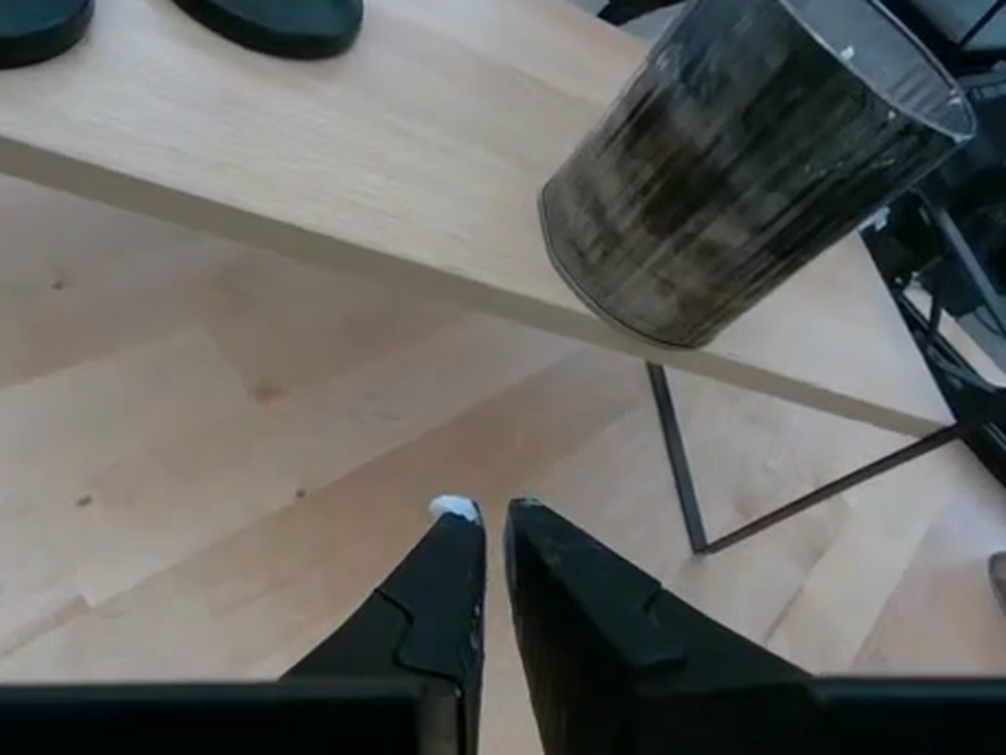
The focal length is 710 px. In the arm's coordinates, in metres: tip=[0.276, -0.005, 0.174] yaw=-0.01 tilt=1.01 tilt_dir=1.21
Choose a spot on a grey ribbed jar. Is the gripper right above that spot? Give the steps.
Grey ribbed jar: at (790, 110)
Going straight down, the gripper lands at: (201, 708)
Gap right in the picture ≈ 0.066 m
Gap up in the picture ≈ 0.103 m
Picture right, in the arm's axes = (cos(yaw), sin(yaw)) = (cos(-0.01), sin(-0.01)) = (1.000, -0.010)
Picture up, in the arm's axes = (-sin(yaw), cos(yaw)) = (0.010, 1.000)
Move = gap right × picture right + gap up × picture up = 0.066 × (1.000, -0.010) + 0.103 × (0.010, 1.000) = (0.067, 0.102) m
Goal = tip + move = (0.276, -0.005) + (0.067, 0.102) = (0.343, 0.097) m
Distance to move = √(0.067² + 0.102²) = 0.122 m
Lined up (within 0.02 m)? 0.122 ≥ 0.02, so no
